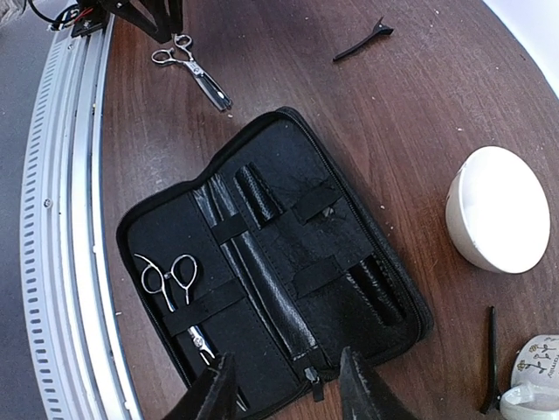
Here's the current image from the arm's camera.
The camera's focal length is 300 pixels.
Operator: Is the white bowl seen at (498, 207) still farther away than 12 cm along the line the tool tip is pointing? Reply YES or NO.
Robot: YES
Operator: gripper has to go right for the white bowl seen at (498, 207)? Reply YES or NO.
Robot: YES
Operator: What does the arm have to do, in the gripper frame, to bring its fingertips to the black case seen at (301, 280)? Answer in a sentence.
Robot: Using the gripper's own axes, the move from the fingertips to the black case seen at (301, 280) is 0.5 in right, 2.1 in down and 4.7 in forward.
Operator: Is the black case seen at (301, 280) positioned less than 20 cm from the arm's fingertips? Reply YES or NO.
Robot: YES
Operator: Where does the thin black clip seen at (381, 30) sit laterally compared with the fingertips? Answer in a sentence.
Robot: In the left-right direction, the thin black clip seen at (381, 30) is displaced from the claw by 5.1 in right.
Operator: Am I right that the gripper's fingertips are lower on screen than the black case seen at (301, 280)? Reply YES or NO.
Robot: YES.
